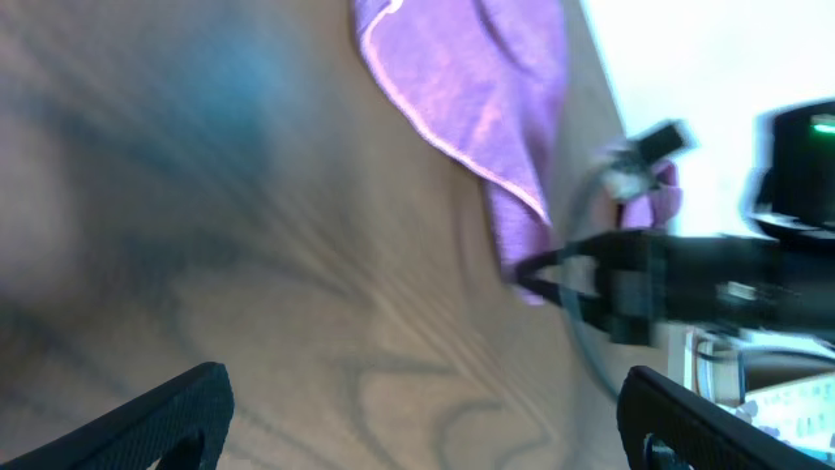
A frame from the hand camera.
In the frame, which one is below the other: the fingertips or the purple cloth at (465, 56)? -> The fingertips appear below the purple cloth at (465, 56) in the frame.
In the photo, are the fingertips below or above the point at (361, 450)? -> In the photo, the fingertips are above the point at (361, 450).
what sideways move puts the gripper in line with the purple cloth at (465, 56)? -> Roughly 3.2 centimetres right for the purple cloth at (465, 56).
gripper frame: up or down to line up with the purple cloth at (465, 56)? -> For pointing at the purple cloth at (465, 56), the required vertical shift in the gripper's own frame is up.
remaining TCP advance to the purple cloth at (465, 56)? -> About 26.4 centimetres, forward only.
